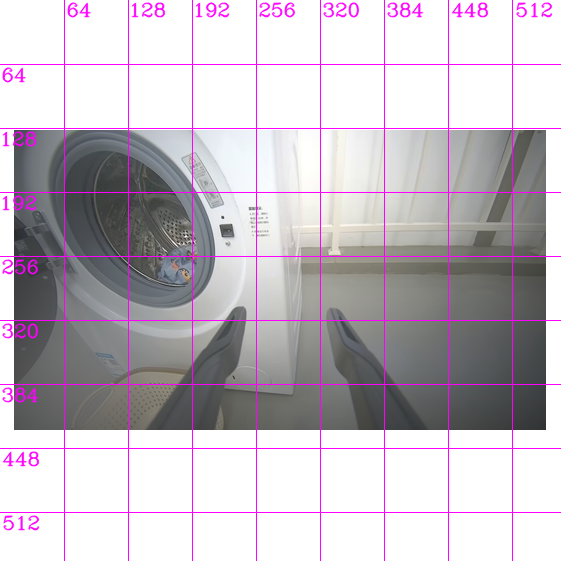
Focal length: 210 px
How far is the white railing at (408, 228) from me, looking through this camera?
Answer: 99.3 centimeters.
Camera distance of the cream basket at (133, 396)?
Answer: 49.4 centimeters.
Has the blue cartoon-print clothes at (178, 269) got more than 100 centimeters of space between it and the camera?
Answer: No.
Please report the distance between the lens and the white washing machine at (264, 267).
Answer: 34.0 centimeters.
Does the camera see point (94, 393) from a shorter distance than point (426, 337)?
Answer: Yes.
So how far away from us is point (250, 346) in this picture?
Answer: 43.8 centimeters.
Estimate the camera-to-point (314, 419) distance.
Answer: 47.7 centimeters.
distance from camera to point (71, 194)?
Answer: 36.1 centimeters.
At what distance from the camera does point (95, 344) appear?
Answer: 52.7 centimeters.
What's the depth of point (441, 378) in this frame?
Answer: 53.1 centimeters.
